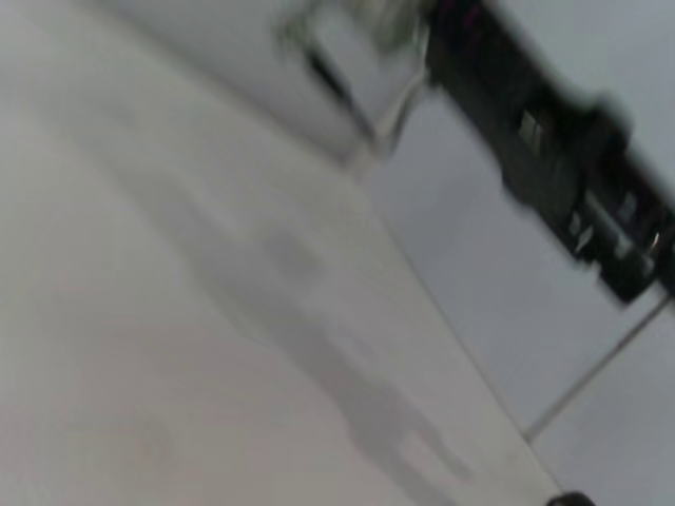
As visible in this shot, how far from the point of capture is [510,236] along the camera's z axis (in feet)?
1.959

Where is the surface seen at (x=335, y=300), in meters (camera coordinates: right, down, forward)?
(-0.007, 0.036, 0.503)

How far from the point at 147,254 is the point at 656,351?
374 millimetres

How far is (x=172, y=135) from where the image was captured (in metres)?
0.516

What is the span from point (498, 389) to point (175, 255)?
31.9 cm

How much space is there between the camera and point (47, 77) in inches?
17.25

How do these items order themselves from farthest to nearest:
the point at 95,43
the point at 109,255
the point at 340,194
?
the point at 340,194, the point at 95,43, the point at 109,255

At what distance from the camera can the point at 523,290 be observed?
57.5 centimetres

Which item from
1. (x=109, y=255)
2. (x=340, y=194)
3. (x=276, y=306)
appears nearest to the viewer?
(x=109, y=255)

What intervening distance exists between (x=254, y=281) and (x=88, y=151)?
135 millimetres

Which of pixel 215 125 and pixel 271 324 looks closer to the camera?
pixel 271 324

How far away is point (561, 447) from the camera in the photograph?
0.517 meters

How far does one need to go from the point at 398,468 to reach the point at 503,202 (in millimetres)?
311

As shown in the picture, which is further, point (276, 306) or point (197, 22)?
point (197, 22)

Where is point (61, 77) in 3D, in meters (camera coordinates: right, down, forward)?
(-0.198, -0.124, 0.452)

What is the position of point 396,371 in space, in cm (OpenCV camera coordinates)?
(3.9, 8.8, 48.3)

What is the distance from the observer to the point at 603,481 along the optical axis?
49.1cm

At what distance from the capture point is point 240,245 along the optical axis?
46.4cm

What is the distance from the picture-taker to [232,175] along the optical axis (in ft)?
1.782

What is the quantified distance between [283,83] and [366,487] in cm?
45.8

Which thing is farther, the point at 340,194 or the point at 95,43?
the point at 340,194

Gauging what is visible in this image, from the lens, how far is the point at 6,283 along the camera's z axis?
28.4 centimetres

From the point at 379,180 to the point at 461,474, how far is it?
377 mm
